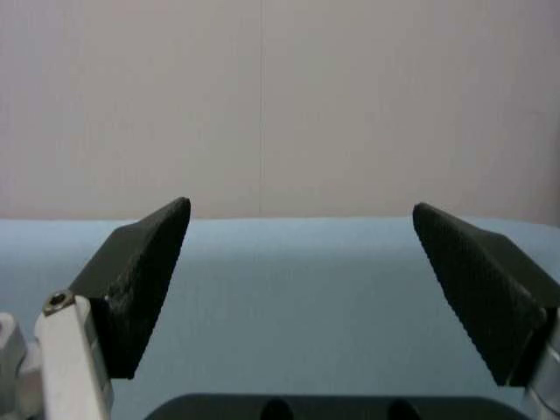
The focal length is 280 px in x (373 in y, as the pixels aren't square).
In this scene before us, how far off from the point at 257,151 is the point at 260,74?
0.12 meters

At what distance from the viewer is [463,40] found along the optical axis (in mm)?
591

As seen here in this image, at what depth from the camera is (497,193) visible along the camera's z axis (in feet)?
2.20

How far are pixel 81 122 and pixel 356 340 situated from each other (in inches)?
24.29

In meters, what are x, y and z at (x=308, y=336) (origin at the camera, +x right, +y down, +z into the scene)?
(0.057, 0.172, 0.519)

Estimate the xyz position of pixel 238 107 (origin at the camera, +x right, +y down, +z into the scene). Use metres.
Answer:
(-0.079, -0.159, 0.577)

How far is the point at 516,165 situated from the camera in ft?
2.17

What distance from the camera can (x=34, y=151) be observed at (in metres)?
0.56

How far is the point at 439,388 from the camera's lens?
0.55 m

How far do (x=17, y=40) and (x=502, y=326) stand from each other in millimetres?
742

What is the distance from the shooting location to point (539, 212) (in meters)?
0.69

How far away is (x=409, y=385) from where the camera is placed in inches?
21.44

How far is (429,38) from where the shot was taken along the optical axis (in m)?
0.58

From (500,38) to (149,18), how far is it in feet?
2.35

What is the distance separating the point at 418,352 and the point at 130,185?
0.63 meters

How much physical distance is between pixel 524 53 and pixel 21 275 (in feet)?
3.42

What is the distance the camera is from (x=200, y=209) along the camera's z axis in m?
0.62

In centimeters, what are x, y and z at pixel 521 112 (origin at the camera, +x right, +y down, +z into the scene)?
(55.3, -16.8, 63.4)
